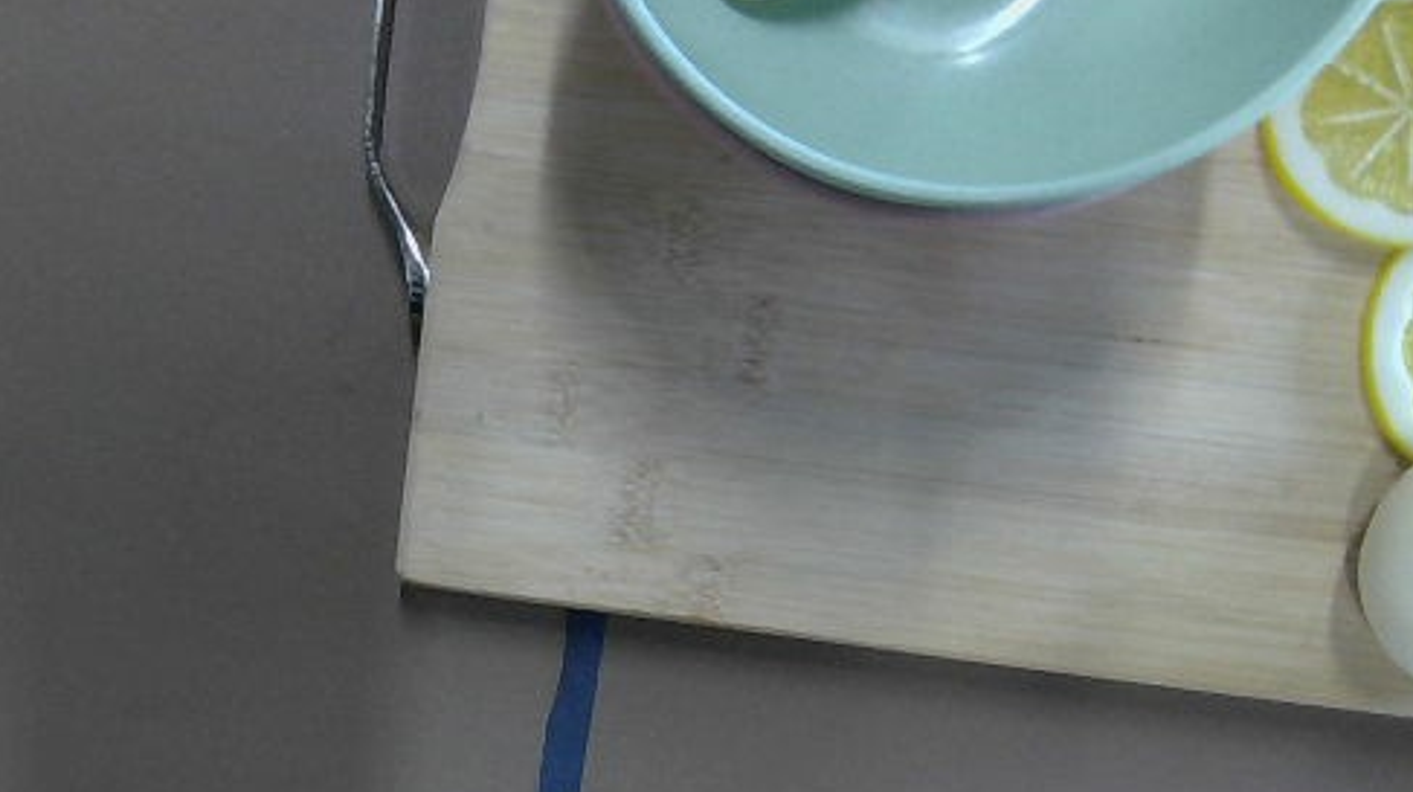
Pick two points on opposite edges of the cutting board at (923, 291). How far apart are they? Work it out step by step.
Actual size: about 19.8 cm
Edges: (436, 225), (1356, 350)
Apparent size = sqrt((1356 - 436)^2 + (350 - 225)^2) = 928 px
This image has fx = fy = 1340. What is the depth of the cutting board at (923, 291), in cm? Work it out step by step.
Depth = focal length * actual size / apparent size = 1340 * 19.8 / 928 = 28.6 cm
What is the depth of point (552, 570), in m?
0.30
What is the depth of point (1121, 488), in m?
0.29
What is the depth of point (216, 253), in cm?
30.5
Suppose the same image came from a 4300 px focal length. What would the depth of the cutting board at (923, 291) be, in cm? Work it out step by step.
Depth = focal length * actual size / apparent size = 4300 * 19.8 / 928 = 91.7 cm
